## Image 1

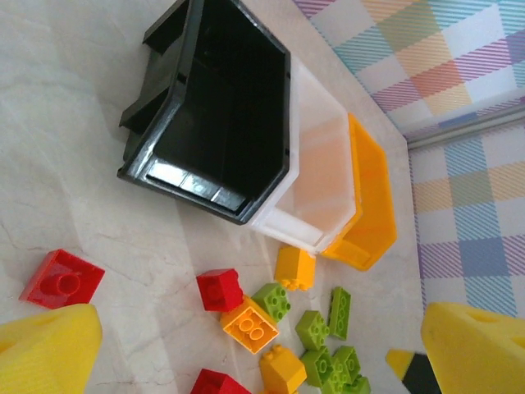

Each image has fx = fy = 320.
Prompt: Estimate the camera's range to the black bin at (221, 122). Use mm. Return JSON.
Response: {"answer_mm": 341}

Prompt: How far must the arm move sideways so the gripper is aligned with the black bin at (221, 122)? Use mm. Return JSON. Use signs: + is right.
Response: {"right_mm": -39}

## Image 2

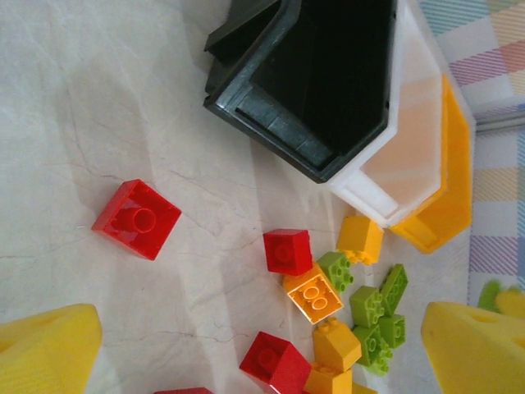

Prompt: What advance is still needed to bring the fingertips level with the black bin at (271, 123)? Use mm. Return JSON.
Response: {"answer_mm": 143}

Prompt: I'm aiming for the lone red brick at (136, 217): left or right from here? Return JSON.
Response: {"answer": "left"}

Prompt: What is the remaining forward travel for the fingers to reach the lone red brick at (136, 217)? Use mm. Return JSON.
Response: {"answer_mm": 81}

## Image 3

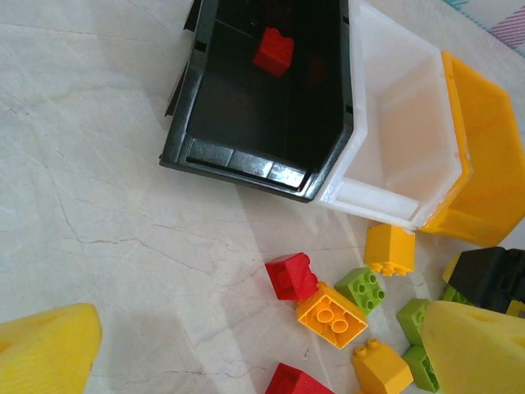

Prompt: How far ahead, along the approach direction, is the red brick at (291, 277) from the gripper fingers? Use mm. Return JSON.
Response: {"answer_mm": 120}

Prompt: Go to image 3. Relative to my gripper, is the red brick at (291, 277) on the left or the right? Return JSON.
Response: {"answer": "right"}

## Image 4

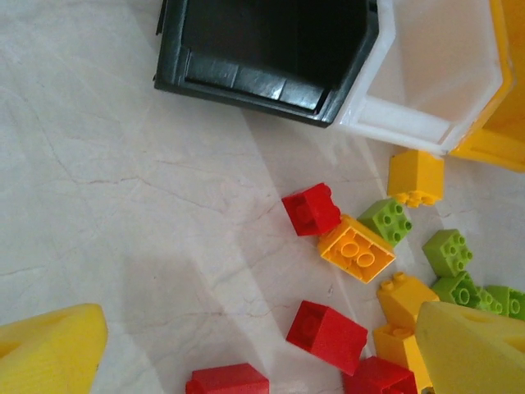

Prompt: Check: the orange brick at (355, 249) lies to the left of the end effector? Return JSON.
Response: {"answer": false}

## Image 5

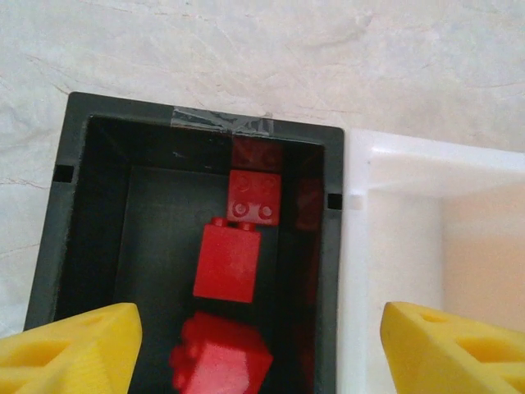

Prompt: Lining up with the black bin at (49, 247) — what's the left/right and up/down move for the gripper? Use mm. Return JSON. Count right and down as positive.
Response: {"right_mm": -80, "down_mm": -2}

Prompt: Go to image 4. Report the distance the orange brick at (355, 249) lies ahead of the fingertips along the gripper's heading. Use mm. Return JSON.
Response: {"answer_mm": 125}

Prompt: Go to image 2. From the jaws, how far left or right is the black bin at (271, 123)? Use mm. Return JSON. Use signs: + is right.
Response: {"right_mm": 8}

